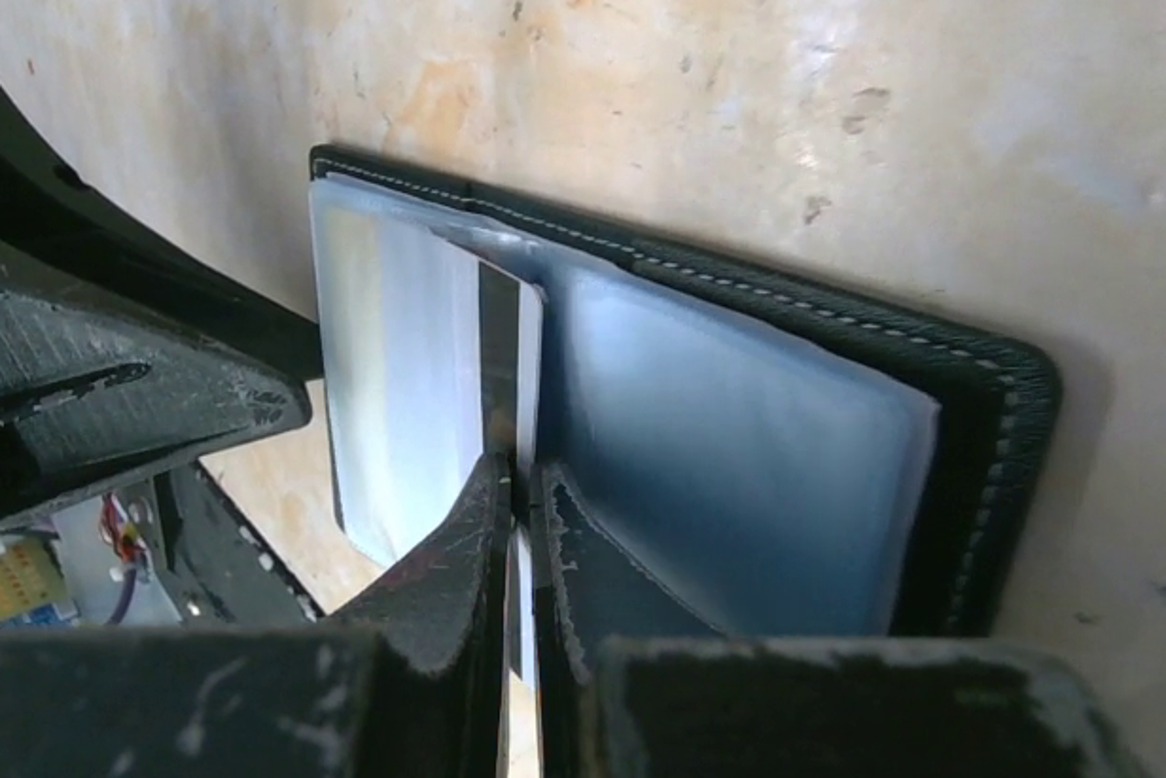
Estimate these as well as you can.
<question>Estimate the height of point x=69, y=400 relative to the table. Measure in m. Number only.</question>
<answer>0.061</answer>
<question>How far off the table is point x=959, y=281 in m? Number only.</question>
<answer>0.000</answer>
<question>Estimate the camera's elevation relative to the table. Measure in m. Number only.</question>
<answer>0.092</answer>
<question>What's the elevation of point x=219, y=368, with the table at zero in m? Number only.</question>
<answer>0.035</answer>
